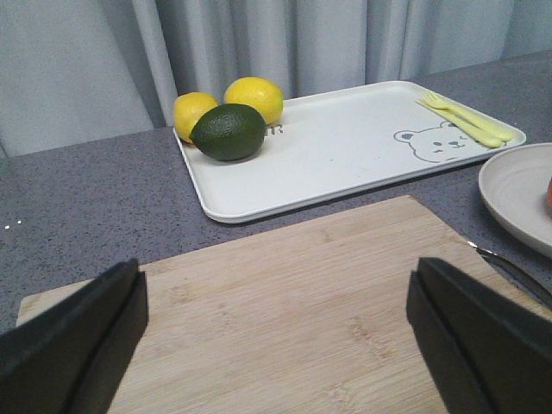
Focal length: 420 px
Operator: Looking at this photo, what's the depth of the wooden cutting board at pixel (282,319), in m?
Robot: About 0.277 m from the camera.
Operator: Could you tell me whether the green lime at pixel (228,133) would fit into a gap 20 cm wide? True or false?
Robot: true
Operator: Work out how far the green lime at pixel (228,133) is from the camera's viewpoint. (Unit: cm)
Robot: About 46.2 cm.
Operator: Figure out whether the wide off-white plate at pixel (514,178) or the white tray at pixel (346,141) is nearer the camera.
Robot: The wide off-white plate sits closer.
